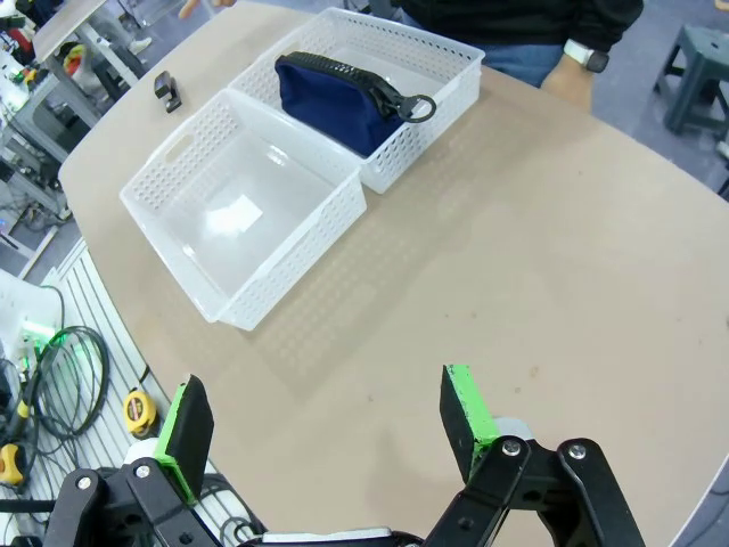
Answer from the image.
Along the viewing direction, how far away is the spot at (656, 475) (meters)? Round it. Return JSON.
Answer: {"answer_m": 0.27}
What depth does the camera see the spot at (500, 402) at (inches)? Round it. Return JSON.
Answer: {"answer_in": 14}
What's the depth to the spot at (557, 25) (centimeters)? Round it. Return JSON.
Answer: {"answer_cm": 43}
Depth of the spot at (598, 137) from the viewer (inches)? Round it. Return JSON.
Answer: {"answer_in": 16}
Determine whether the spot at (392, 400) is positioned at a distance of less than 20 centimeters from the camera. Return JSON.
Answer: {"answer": false}
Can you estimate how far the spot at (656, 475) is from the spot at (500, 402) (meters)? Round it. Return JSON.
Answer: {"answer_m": 0.17}
